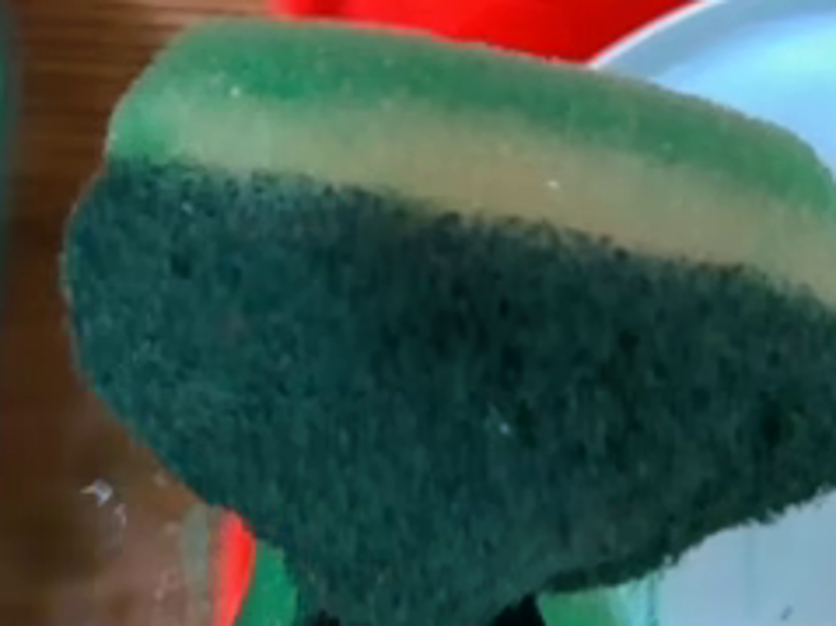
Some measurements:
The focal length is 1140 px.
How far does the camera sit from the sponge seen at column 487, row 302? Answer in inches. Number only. 2.7
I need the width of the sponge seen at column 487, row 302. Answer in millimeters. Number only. 47
